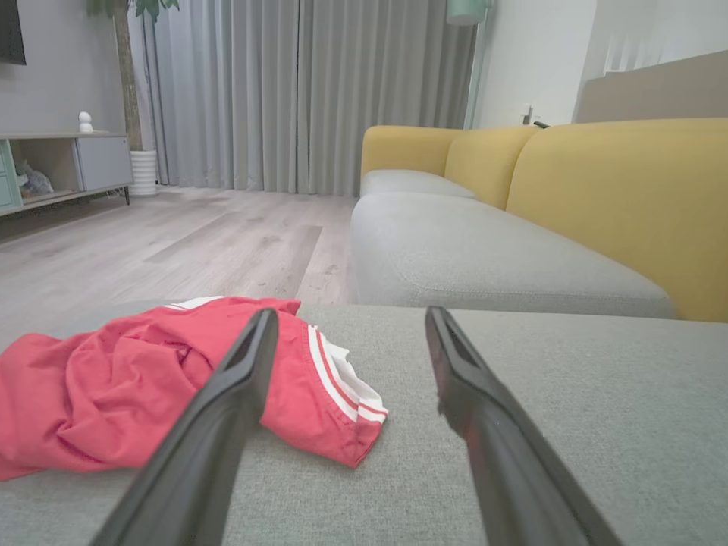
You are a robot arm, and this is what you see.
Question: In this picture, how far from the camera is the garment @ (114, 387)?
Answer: Approximately 245mm.

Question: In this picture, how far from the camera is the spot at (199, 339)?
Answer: Approximately 262mm.

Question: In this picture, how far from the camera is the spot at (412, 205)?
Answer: Approximately 1246mm.

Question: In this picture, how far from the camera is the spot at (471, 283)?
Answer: Approximately 669mm.

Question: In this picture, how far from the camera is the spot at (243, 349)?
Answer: Approximately 88mm.

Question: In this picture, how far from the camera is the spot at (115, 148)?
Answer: Approximately 2426mm.

